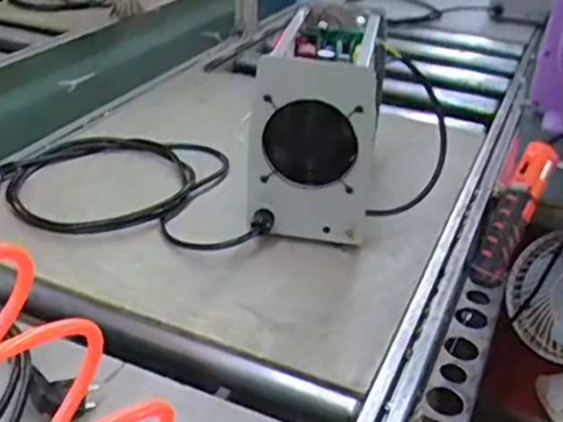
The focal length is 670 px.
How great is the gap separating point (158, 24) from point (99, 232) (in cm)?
104.9

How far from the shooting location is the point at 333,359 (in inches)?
27.26

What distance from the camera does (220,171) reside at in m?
1.012

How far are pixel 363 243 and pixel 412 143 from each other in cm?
50.8

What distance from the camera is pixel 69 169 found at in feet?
3.259

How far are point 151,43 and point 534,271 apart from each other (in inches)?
42.62

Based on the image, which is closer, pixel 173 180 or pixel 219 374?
pixel 219 374

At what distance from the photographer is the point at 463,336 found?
78.8 centimetres

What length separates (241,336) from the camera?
28.38 inches

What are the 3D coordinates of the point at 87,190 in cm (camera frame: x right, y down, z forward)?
(-27.5, -3.0, 95.5)

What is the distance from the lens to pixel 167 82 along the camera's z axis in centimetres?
138.6

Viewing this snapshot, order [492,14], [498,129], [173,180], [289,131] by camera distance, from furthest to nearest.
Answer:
1. [492,14]
2. [498,129]
3. [173,180]
4. [289,131]

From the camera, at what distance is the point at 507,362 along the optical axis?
3.836ft

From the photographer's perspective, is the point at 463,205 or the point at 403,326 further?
the point at 463,205

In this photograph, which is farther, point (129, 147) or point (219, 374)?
point (129, 147)

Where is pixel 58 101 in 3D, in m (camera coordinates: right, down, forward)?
(-0.410, -0.202, 1.240)

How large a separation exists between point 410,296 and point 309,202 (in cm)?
16.7

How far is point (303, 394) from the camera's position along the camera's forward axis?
689 mm

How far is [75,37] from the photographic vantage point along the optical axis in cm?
162.7

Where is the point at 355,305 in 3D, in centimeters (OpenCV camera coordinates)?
(8.6, 11.0, 77.6)

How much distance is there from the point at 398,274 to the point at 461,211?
0.218 m

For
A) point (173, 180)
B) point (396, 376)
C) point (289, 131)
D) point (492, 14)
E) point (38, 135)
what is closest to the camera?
point (396, 376)

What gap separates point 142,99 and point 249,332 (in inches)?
27.69
